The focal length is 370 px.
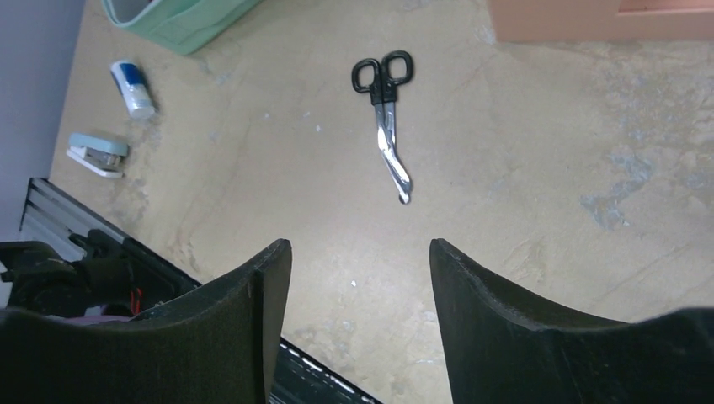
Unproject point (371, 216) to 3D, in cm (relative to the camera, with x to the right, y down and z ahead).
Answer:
(0.8, 0.8, 36.2)

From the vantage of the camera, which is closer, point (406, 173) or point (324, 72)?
point (406, 173)

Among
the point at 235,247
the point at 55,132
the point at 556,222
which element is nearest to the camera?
the point at 556,222

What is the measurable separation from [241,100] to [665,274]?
0.439 metres

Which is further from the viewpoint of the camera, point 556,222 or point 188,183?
point 188,183

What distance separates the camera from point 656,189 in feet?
0.875

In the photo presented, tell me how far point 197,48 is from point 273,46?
117mm

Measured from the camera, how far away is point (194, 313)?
73 millimetres

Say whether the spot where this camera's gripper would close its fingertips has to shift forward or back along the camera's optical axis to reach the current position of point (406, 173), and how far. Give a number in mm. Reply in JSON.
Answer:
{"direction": "forward", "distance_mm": 197}

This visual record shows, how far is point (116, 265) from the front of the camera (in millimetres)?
479

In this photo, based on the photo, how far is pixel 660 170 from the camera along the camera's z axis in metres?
0.266

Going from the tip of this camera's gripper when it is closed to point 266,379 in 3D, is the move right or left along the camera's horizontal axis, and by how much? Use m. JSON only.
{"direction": "left", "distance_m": 0.027}

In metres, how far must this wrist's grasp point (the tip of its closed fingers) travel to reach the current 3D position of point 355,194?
0.222

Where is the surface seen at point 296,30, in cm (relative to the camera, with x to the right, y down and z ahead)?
(-7.3, -19.4, 39.8)

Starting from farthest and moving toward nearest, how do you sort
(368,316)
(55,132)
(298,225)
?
1. (55,132)
2. (298,225)
3. (368,316)

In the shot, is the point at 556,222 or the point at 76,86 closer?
the point at 556,222

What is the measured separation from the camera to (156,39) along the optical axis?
41.9 cm

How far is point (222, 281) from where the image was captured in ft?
0.319

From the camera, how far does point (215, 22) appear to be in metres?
0.422

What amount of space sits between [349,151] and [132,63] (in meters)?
0.374

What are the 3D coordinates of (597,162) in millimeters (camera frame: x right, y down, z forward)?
(182, -35, 282)

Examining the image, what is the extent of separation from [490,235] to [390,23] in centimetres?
22.2

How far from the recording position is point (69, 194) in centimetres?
58.4

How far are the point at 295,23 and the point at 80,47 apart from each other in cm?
41.0

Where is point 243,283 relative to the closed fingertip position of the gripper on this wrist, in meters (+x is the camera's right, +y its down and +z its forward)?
(-0.030, 0.004, -0.055)

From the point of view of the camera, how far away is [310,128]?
39.1cm

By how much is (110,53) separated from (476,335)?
2.149 feet
